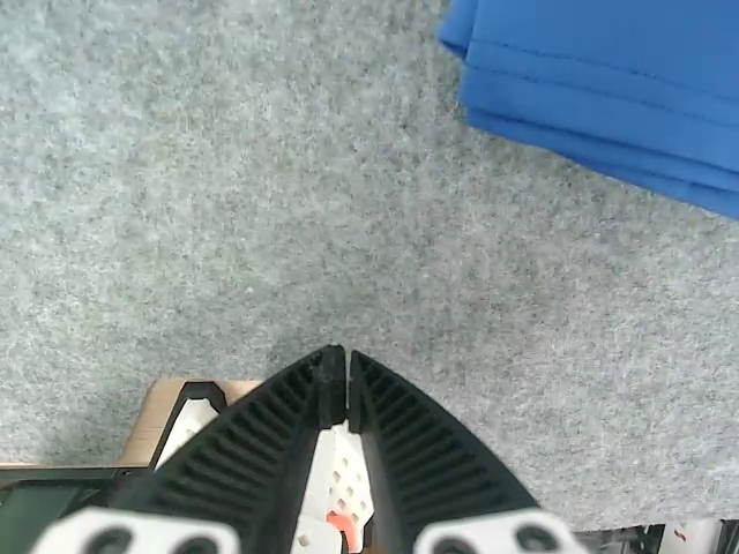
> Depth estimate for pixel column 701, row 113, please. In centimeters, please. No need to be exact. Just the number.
14
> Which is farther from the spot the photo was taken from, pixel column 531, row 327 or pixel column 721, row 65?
pixel column 531, row 327
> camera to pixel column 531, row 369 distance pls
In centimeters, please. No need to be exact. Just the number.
23
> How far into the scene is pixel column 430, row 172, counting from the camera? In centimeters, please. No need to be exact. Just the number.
19
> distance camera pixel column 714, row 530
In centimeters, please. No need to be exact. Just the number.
110
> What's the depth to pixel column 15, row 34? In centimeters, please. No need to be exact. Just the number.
17
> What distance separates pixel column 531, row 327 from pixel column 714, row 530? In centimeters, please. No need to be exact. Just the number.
121
